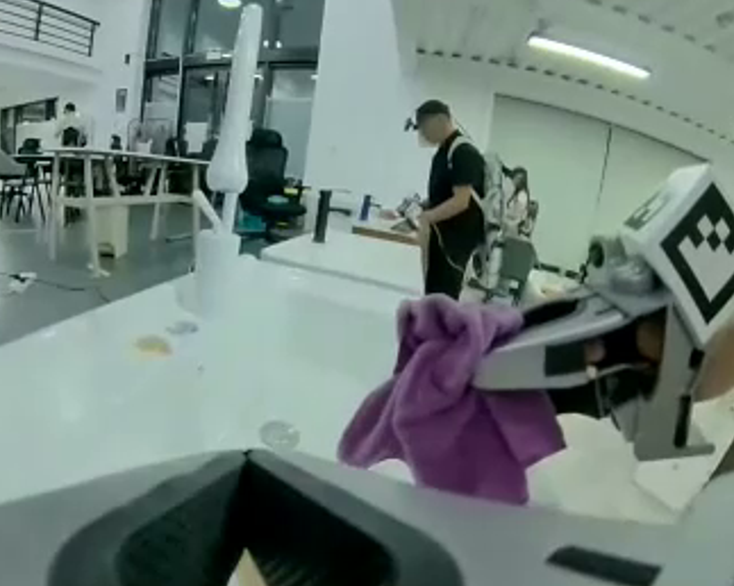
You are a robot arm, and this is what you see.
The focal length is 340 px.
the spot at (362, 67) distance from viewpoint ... 375.1 centimeters
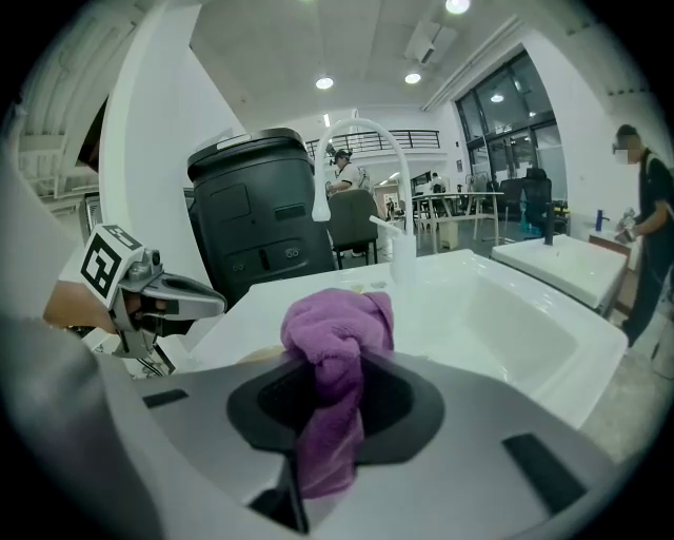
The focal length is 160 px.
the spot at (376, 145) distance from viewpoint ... 399.8 centimeters
